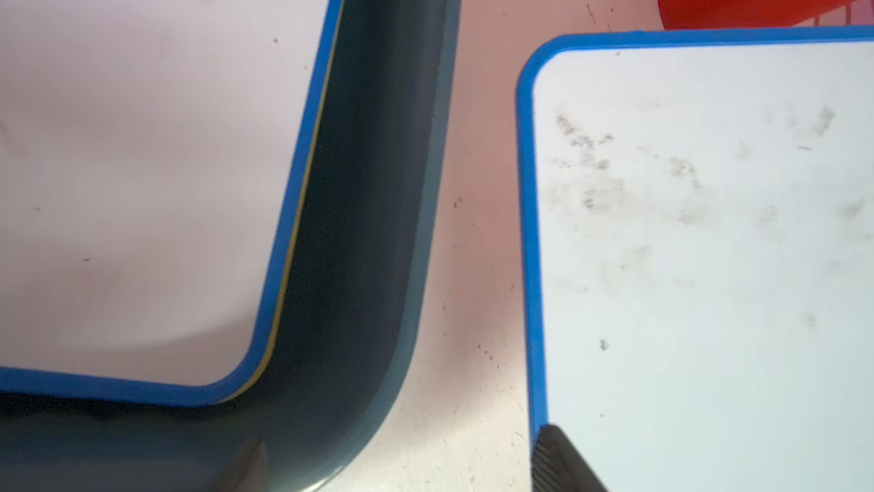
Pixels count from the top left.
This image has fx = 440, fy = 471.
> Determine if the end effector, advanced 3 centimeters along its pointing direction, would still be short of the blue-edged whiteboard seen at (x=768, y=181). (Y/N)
Y
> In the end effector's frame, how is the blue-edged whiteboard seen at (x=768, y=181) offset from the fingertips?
right: 14.0 centimeters, then up: 2.7 centimeters, then forward: 8.4 centimeters
